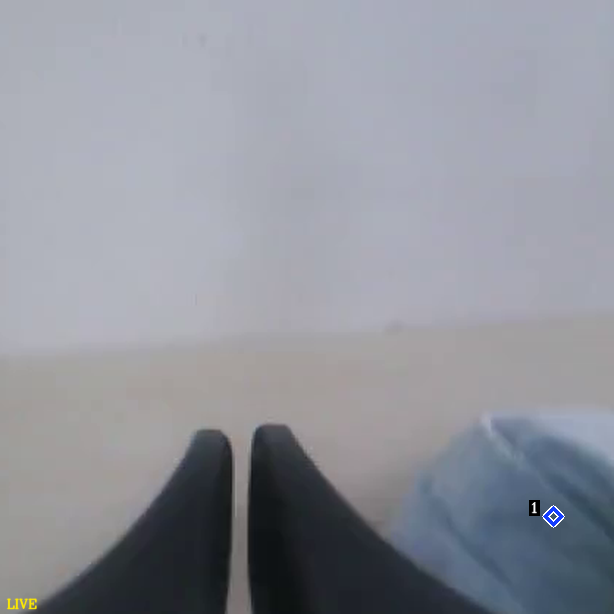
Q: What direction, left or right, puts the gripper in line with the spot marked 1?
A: Right.
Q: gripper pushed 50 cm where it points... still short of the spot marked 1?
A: No.
